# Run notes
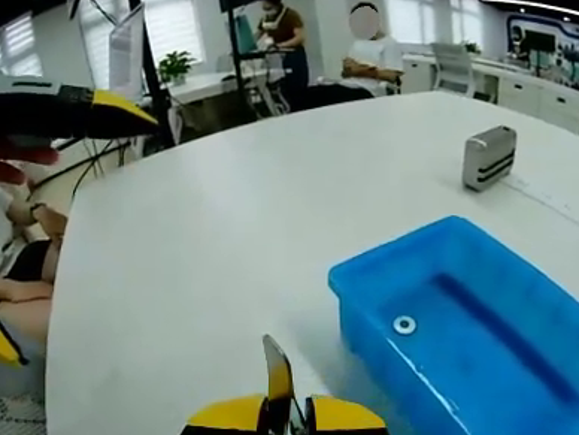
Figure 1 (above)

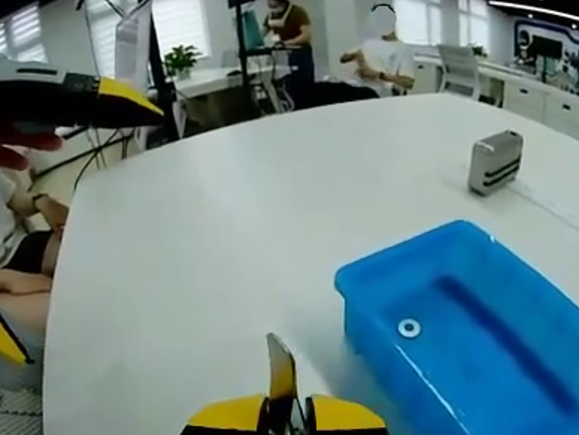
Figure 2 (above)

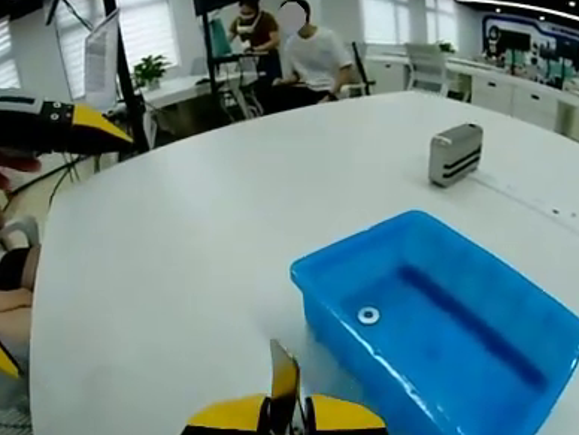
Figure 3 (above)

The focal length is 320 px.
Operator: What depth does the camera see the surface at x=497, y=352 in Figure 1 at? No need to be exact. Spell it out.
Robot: six inches
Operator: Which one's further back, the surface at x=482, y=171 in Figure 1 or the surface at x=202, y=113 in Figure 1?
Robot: the surface at x=202, y=113 in Figure 1
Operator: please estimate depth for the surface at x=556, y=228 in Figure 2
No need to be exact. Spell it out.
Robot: eleven inches
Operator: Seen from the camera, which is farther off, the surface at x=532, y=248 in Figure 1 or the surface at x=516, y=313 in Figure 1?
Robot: the surface at x=532, y=248 in Figure 1
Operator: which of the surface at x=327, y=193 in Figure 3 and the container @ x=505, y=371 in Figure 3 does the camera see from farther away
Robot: the surface at x=327, y=193 in Figure 3
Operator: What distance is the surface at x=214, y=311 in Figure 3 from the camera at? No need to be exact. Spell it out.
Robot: nine inches
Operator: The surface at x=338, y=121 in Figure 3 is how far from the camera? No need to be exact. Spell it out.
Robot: twenty-six inches
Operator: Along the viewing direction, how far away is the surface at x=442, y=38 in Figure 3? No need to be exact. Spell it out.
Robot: one hundred ninety-four inches
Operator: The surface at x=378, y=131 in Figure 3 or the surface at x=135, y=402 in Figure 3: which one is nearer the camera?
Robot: the surface at x=135, y=402 in Figure 3
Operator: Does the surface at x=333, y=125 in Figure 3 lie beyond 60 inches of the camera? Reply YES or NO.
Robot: NO
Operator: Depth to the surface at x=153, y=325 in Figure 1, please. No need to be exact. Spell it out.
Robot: nine inches
